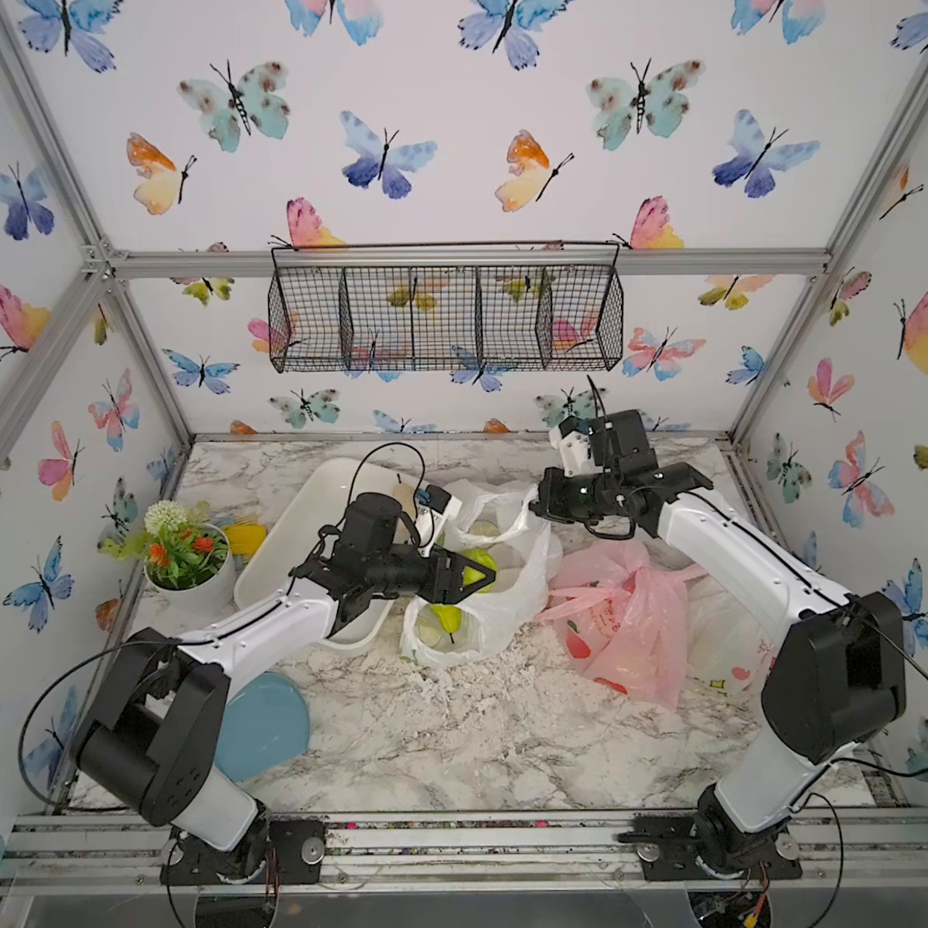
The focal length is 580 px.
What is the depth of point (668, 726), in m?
0.860
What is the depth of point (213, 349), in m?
1.110
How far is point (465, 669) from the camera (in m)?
0.916
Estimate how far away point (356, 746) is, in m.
0.843
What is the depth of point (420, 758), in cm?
83.3
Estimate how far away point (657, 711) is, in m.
0.871
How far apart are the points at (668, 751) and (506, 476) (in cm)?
55.8
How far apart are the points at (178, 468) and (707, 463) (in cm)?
110.6
